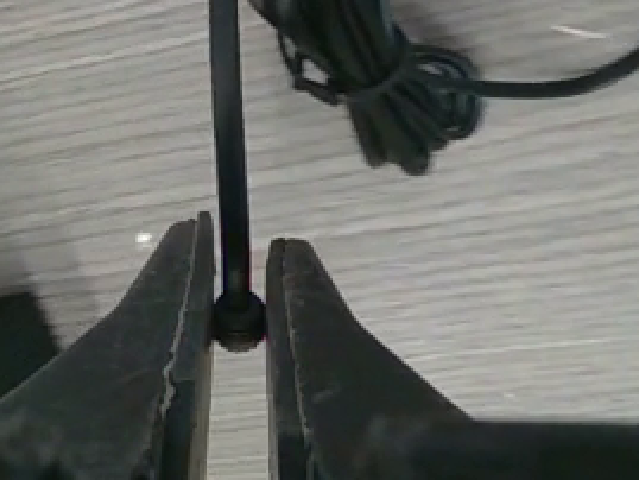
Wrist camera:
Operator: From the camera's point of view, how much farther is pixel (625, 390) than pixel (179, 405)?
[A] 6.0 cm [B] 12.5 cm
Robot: B
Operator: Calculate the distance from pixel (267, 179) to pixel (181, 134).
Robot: 1.9 cm
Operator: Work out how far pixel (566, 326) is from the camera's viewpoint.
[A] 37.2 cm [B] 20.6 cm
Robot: B
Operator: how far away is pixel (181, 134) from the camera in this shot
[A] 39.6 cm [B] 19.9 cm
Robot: B
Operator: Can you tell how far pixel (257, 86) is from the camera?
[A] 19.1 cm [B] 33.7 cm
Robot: A
